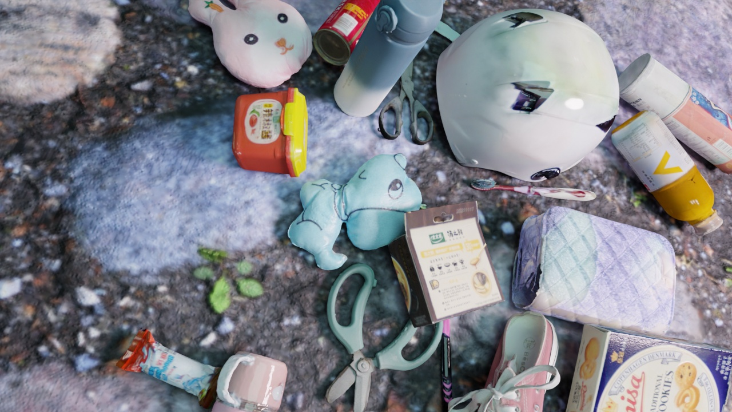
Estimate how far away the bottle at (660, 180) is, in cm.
74.2
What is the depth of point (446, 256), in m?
0.591
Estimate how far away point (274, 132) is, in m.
0.567
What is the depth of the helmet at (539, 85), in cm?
67.8
